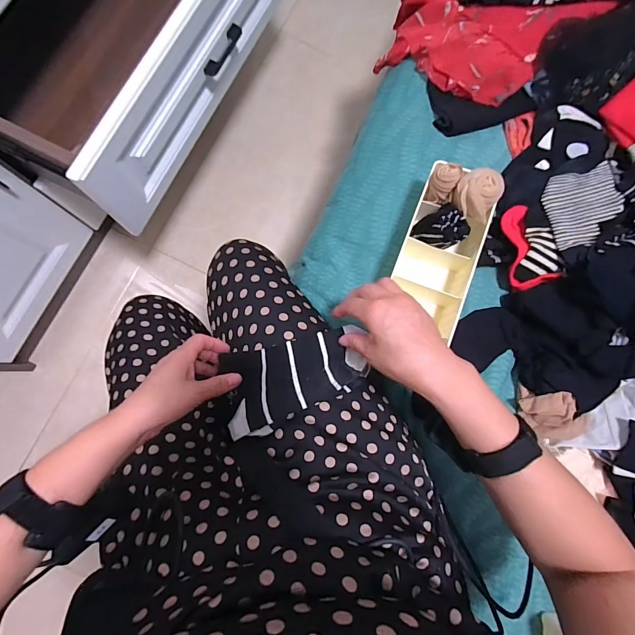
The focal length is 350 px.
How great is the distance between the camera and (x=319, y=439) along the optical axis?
36.3 centimetres

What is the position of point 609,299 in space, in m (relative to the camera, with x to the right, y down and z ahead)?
(0.330, -0.020, 0.392)

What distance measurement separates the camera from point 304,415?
0.376 meters

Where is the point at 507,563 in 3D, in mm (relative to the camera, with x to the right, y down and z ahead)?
(235, 305, 427)

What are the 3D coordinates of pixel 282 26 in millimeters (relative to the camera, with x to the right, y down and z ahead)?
(-108, -905, 1125)

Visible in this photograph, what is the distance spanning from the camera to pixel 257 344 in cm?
41.6

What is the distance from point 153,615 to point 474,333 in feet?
1.442

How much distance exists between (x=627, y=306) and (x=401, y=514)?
1.094 feet

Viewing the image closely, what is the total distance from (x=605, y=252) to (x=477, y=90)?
296mm

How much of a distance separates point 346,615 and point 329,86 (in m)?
1.229

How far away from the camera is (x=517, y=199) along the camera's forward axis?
497mm

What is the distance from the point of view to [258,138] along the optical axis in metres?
1.090

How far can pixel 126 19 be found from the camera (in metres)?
0.706

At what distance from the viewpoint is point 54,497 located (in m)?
0.273

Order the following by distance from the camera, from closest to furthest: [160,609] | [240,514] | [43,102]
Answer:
[160,609], [240,514], [43,102]

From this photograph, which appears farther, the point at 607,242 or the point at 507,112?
the point at 507,112

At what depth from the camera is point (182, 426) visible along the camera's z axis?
0.439m

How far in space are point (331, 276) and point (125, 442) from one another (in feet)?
1.039

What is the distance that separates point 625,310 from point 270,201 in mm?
860

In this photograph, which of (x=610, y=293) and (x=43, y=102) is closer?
(x=610, y=293)

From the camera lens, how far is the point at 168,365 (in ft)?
1.152

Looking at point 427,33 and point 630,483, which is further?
point 427,33

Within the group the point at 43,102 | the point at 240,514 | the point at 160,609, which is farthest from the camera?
the point at 43,102
